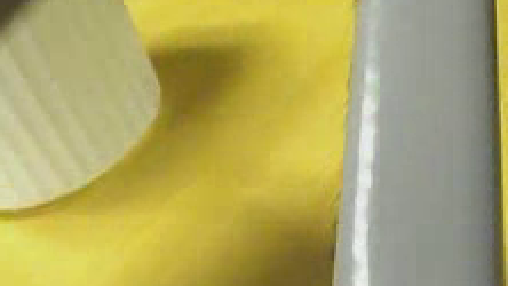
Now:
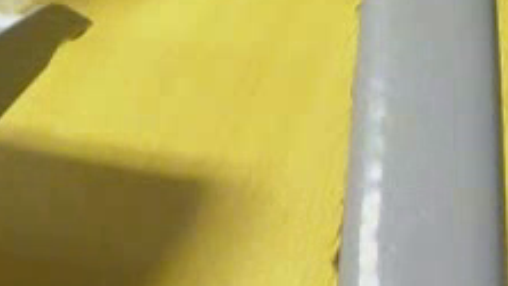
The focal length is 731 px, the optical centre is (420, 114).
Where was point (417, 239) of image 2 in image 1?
moved
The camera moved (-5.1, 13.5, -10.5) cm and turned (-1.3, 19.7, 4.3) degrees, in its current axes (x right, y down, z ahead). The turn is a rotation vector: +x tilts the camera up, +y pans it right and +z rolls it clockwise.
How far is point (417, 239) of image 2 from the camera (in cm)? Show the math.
In image 1: it moved, so can't triangulate
Depth ≈ 11.7 cm
